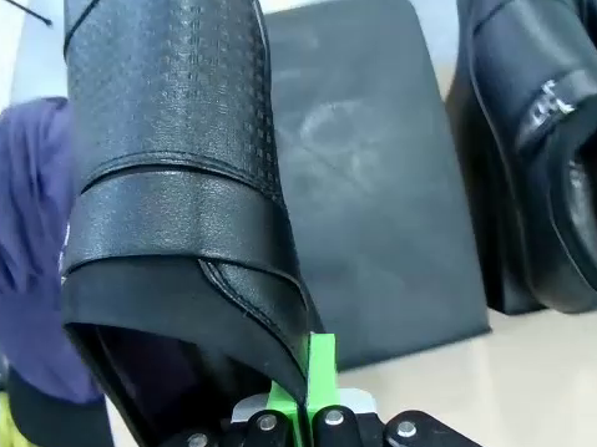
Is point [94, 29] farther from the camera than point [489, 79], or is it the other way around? point [489, 79]
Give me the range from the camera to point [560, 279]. 23.6 cm
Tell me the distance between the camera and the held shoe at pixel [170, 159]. 10.7 cm
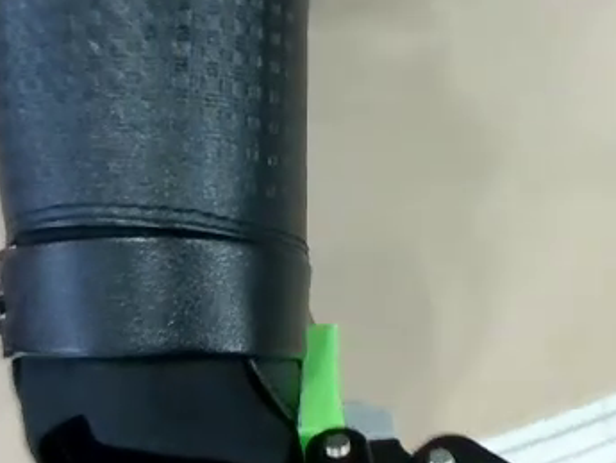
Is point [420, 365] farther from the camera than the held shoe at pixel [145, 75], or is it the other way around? point [420, 365]
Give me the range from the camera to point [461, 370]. 39.2 cm
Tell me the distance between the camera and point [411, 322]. 38.6 cm
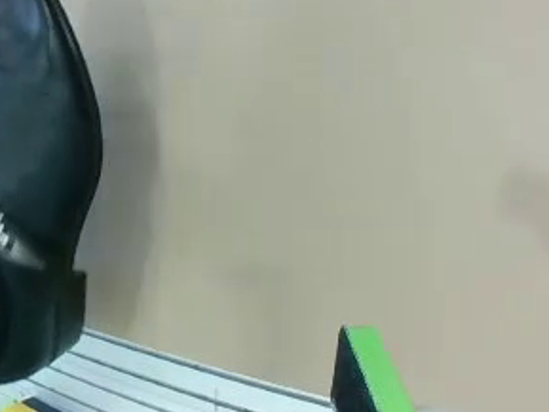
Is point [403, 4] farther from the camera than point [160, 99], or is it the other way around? point [160, 99]
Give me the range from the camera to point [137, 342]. 49.5 cm
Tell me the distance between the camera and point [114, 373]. 71.9 cm
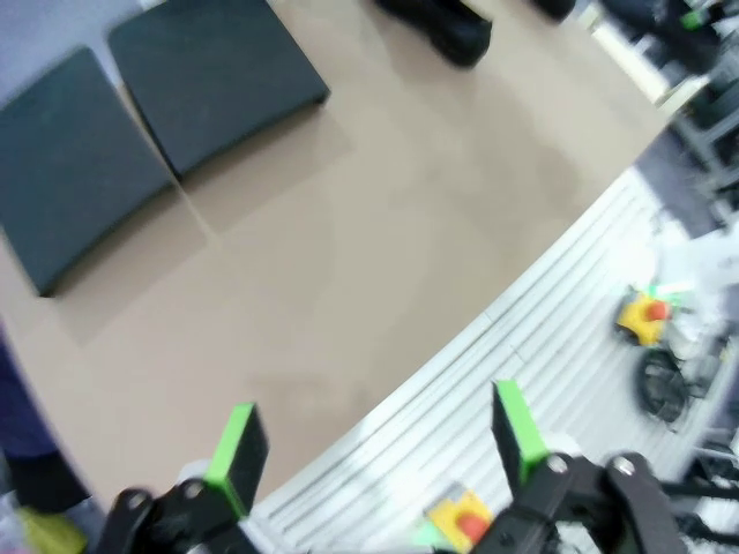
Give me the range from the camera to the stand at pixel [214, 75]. 44.3 cm
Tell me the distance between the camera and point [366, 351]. 48.8 cm
